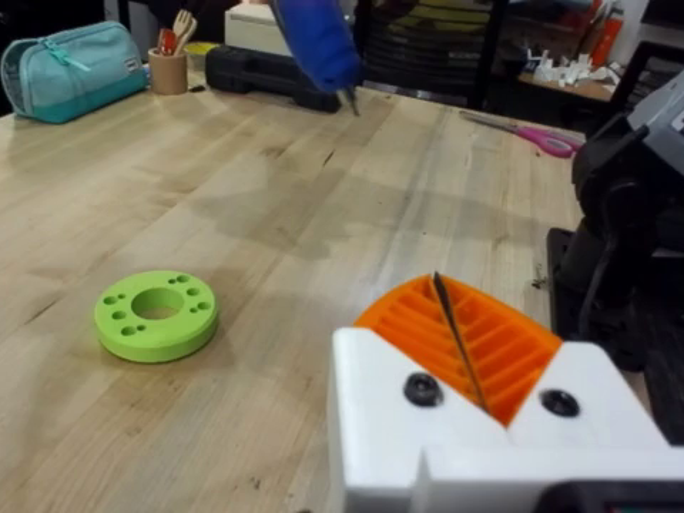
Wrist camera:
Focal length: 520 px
the dark screw at (422, 388) distance from viewpoint (centimeters):
11.6
z offset pixel (572, 74) from the teal pouch at (71, 70) (centimeters):
97.0
extra camera distance pixel (555, 329) compared to pixel (352, 459) (centimeters):
34.5
pixel (36, 318) camera range (centimeters):
37.9
